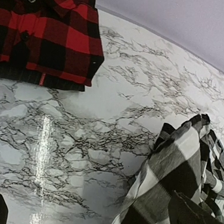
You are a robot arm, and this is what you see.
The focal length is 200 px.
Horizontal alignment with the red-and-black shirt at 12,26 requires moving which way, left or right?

Left for the red-and-black shirt at 12,26.

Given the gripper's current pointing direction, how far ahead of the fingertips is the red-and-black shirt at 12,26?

It's 188 millimeters.

